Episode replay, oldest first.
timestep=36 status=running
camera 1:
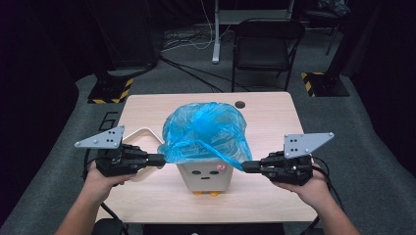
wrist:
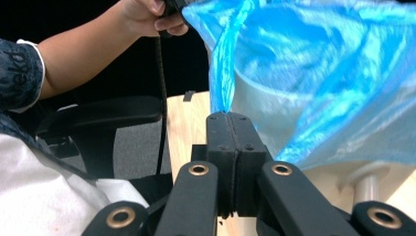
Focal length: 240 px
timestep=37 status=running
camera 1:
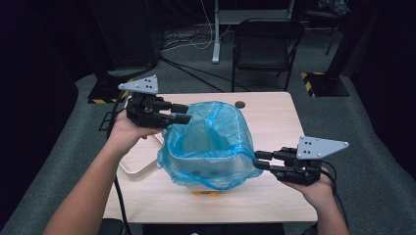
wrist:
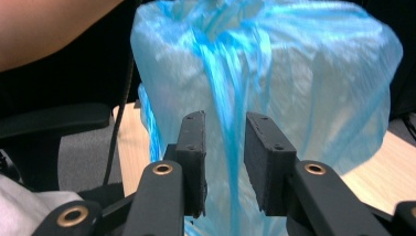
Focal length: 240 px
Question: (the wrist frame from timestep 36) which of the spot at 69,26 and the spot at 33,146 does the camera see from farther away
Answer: Of the two, the spot at 69,26 and the spot at 33,146, the farther is the spot at 69,26.

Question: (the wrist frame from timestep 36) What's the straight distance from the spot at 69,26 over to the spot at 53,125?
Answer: The vector from the spot at 69,26 to the spot at 53,125 has a length of 0.863 m.

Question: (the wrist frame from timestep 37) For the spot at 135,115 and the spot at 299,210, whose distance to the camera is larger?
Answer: Checking the spot at 135,115 against the spot at 299,210, the farther from the camera turns out to be the spot at 135,115.

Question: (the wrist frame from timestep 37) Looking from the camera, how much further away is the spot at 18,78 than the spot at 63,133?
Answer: The difference in camera distance, the spot at 18,78 minus the spot at 63,133, is 0.666 m.

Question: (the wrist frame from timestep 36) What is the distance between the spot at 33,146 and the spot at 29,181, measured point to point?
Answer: The 3D distance between the spot at 33,146 and the spot at 29,181 comes to 0.065 m.

